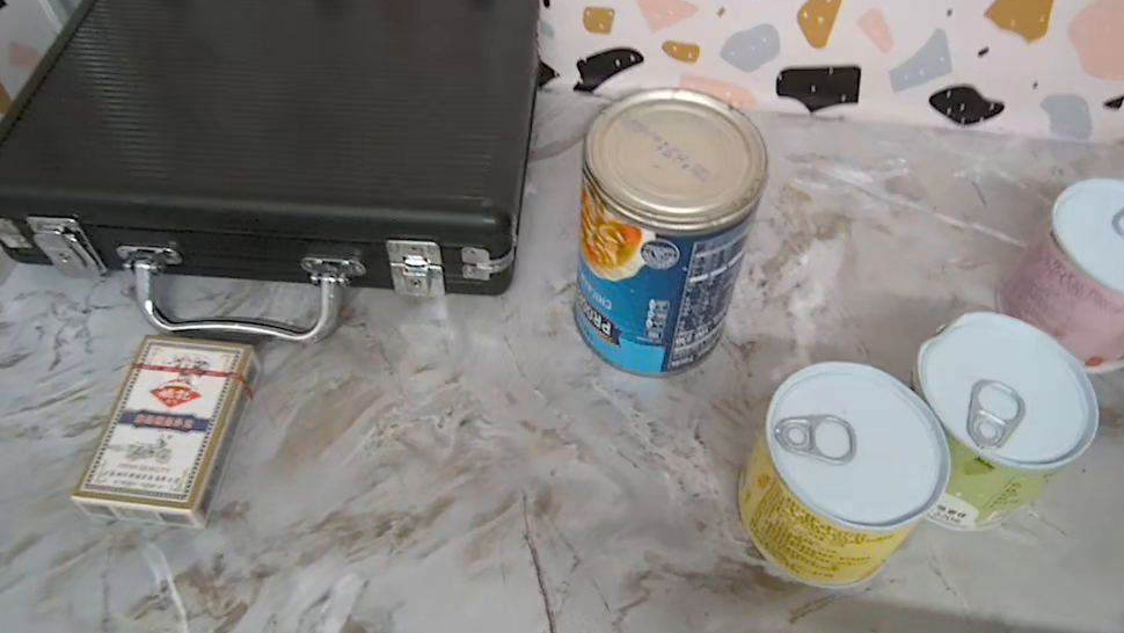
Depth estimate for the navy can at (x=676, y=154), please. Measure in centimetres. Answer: Around 35.4 cm
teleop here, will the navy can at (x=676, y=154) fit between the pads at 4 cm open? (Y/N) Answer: N
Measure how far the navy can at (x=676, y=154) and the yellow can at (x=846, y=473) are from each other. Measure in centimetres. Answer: Around 14.9 cm
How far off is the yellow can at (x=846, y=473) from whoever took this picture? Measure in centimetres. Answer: Around 32.1 cm
